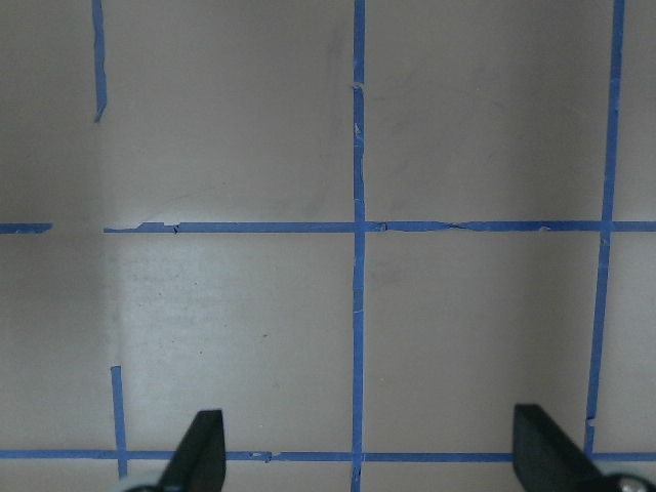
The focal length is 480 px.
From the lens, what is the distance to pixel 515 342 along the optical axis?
18.74 inches

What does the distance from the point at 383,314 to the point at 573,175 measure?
8.83 inches

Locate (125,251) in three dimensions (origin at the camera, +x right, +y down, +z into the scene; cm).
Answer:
(-20.1, 0.5, 47.0)

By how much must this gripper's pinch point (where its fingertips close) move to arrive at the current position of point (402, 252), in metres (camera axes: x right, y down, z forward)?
(0.059, -0.051, 0.306)

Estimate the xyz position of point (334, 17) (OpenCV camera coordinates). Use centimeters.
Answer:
(0.4, -21.0, 43.8)

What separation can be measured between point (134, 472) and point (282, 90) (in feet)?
1.375

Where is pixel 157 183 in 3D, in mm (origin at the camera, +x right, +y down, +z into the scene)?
(-167, -60, 461)

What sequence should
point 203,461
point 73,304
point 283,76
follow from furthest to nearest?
1. point 73,304
2. point 283,76
3. point 203,461

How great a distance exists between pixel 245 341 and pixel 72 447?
21.9cm

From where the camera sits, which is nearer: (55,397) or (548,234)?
(548,234)

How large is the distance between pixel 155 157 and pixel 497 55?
33.5 cm

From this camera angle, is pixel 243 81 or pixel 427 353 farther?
pixel 427 353

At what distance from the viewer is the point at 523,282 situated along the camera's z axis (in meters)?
0.468

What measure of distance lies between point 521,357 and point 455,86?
0.895ft

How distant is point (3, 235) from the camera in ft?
1.540

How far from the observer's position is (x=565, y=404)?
1.587ft

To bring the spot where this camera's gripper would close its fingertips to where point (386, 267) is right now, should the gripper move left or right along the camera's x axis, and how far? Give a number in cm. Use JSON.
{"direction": "right", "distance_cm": 4.4}

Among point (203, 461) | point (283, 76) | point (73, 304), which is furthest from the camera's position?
point (73, 304)

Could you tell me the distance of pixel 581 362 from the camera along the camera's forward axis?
0.478 meters

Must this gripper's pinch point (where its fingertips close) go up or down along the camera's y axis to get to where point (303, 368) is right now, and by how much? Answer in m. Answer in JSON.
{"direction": "down", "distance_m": 0.066}

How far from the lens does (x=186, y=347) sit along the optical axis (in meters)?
0.482

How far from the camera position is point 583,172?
45.3 cm

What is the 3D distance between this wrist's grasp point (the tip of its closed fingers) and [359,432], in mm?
357

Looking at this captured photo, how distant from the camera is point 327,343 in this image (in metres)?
0.479

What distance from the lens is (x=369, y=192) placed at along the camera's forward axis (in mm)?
459

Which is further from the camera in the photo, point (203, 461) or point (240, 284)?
point (240, 284)

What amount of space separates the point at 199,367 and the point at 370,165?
0.265 metres
